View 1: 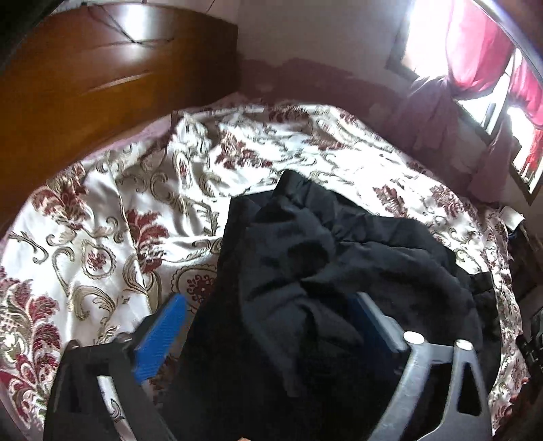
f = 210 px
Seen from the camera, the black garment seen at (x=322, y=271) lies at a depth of 17.5 centimetres.
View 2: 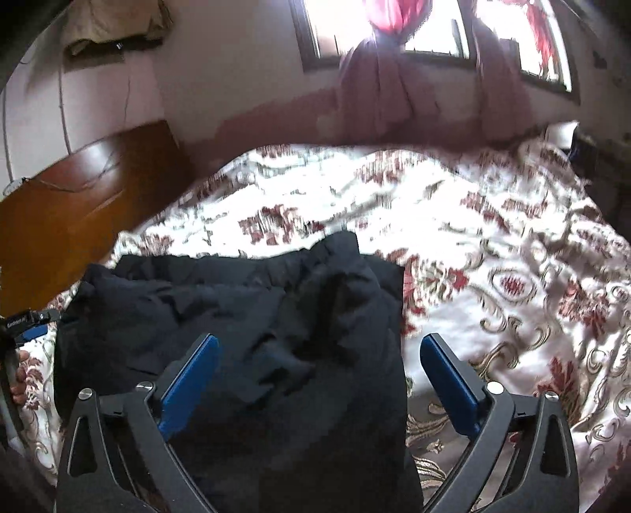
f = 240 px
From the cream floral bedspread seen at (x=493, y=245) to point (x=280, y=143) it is 127.6 centimetres.
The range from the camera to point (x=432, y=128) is 103.3 centimetres.
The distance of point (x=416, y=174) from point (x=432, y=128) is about 81.6 centimetres.
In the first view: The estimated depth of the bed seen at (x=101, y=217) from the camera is 29.3 centimetres.
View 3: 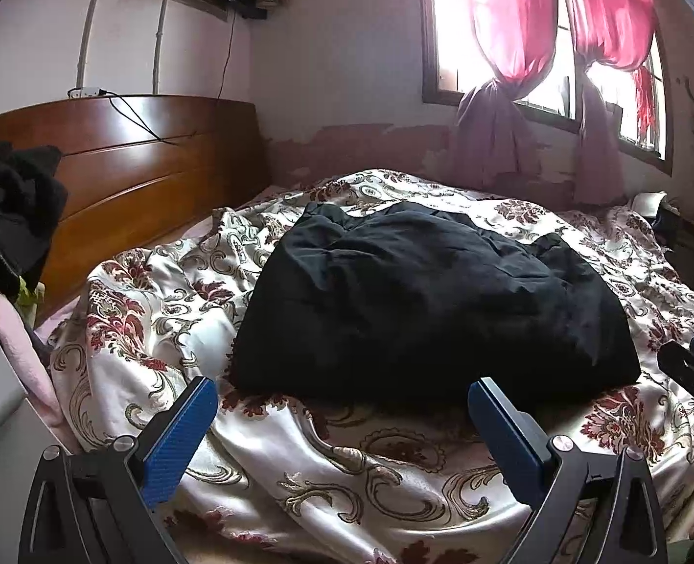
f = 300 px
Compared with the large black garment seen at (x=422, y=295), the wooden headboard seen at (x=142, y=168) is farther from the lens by 44.1 centimetres.
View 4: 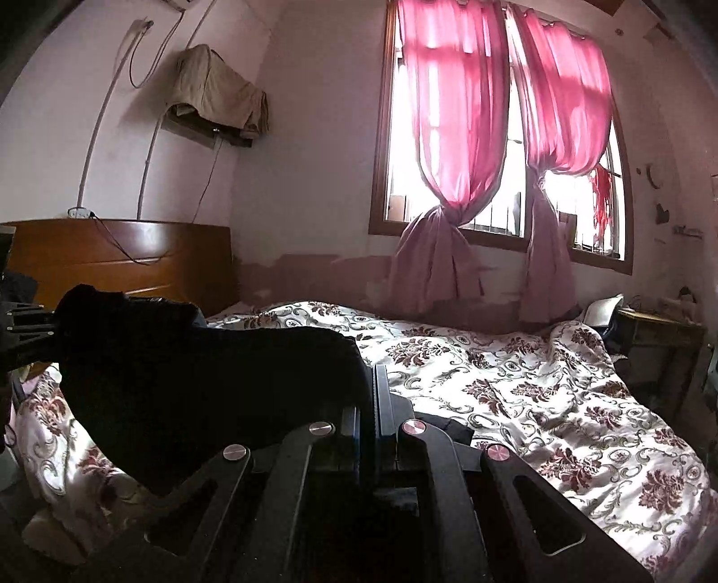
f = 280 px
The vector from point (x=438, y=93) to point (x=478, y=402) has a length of 169.9 centimetres.
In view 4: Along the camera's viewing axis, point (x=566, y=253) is 133.6 centimetres out.
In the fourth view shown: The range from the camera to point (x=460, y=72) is 121.9 centimetres.
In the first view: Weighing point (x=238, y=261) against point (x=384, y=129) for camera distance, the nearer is point (x=238, y=261).
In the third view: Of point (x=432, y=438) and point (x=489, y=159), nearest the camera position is point (x=432, y=438).
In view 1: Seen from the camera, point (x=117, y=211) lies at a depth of 31.2 centimetres.
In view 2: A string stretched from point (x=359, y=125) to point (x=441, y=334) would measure 117.5 centimetres.
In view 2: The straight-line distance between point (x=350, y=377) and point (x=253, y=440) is 8.1 centimetres.
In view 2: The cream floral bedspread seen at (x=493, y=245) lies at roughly 30.3 centimetres from the camera.
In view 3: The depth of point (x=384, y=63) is 135.4 centimetres.
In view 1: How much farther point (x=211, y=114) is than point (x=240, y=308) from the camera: 56.2 centimetres.
